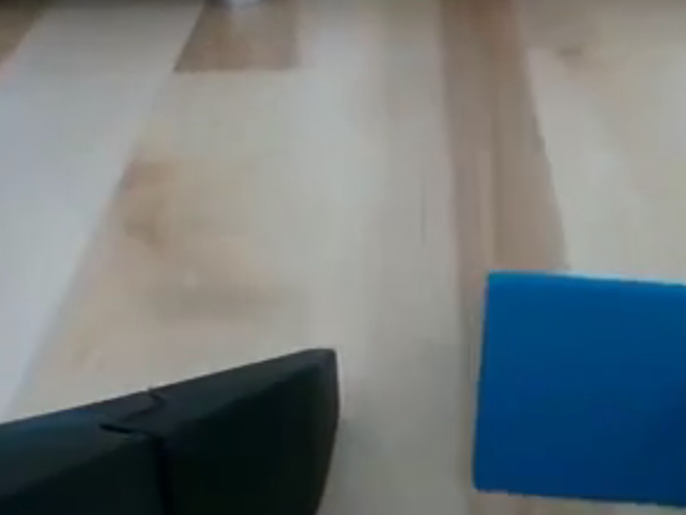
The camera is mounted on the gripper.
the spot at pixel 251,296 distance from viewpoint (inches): 5.0
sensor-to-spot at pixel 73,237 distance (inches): 5.6
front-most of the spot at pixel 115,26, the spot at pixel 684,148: spot at pixel 684,148
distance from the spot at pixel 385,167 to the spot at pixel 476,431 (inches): 2.4
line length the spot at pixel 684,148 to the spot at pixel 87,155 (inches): 4.7
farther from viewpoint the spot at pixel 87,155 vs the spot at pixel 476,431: spot at pixel 87,155
